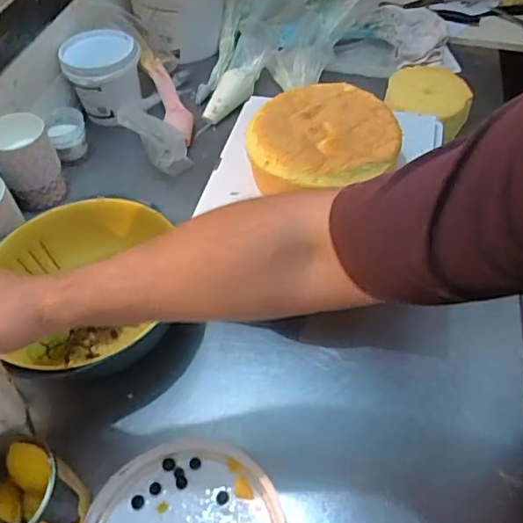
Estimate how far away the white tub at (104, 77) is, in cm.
98.1
